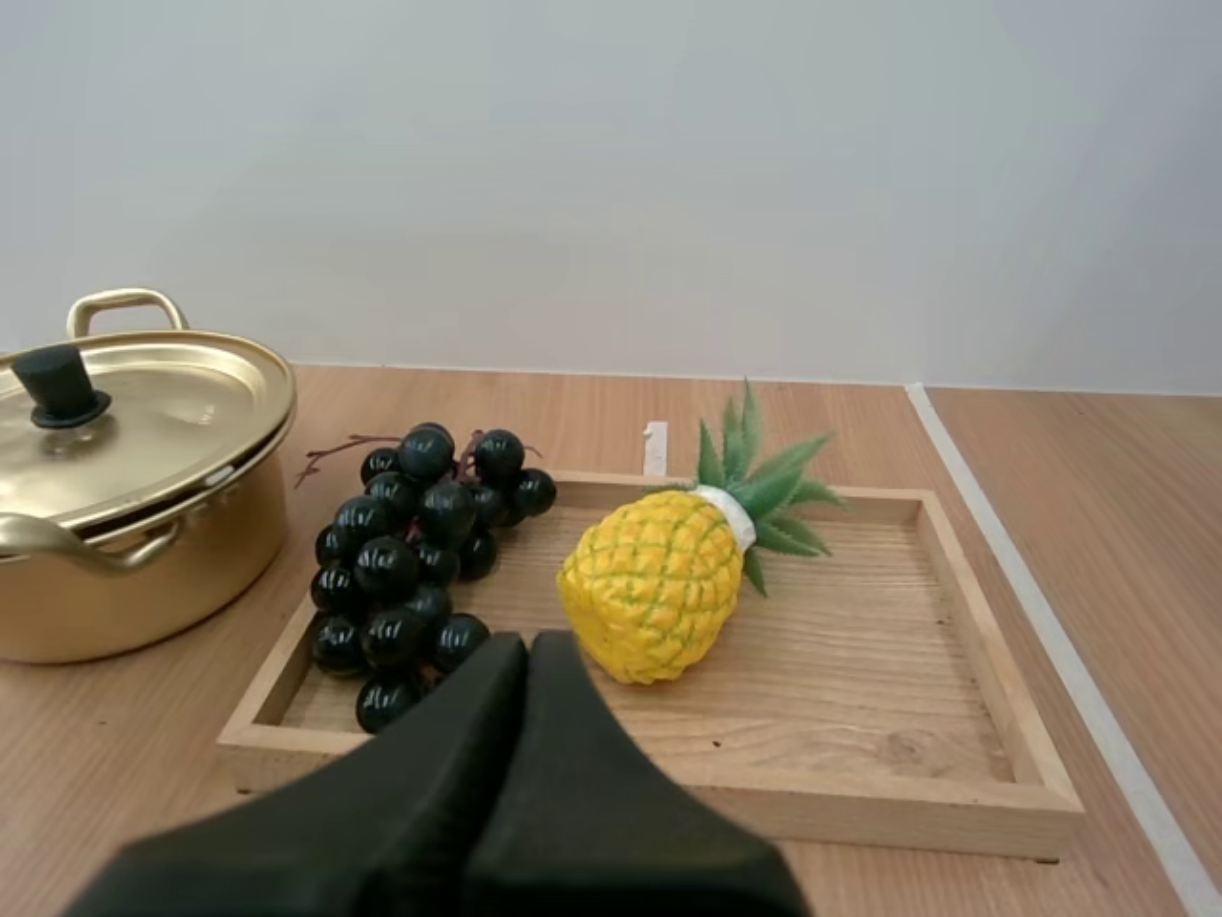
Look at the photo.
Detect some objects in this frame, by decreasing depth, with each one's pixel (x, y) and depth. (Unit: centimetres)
- wooden tray: [877, 694], 26.4 cm
- gold metal pot: [142, 493], 25.1 cm
- yellow toy pineapple: [648, 589], 23.6 cm

